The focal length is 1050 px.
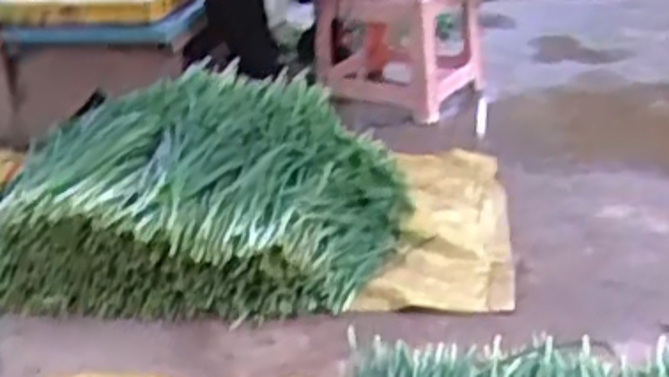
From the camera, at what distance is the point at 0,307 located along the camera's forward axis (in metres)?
1.443

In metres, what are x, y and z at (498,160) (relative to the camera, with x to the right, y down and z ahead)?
(0.282, -0.049, 1.825)

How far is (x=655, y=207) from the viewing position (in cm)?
161.1

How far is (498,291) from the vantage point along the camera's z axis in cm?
145.7

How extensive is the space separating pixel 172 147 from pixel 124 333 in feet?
0.863

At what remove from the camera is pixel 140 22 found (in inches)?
74.22

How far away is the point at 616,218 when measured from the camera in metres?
1.621

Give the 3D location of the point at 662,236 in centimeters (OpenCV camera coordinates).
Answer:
(47.7, 6.9, 154.6)

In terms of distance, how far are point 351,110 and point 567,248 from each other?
1.767 ft

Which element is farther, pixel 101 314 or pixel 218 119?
pixel 218 119

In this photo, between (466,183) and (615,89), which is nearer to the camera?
(466,183)

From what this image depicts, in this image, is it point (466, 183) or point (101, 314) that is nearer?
point (101, 314)

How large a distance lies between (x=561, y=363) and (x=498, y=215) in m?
0.554

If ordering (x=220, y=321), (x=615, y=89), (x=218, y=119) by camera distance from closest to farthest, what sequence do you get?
(x=220, y=321)
(x=218, y=119)
(x=615, y=89)

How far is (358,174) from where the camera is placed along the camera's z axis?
162.2 centimetres

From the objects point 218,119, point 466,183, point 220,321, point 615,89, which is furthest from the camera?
point 615,89

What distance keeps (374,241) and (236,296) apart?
0.245 m

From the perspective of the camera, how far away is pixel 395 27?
2.181 m

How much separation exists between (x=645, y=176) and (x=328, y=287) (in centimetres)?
66.0

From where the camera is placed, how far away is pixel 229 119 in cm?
157.3

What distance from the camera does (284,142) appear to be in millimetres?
1571

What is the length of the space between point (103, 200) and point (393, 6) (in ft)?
2.893

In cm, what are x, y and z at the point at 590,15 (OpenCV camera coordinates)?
(67.0, -45.5, 277.0)
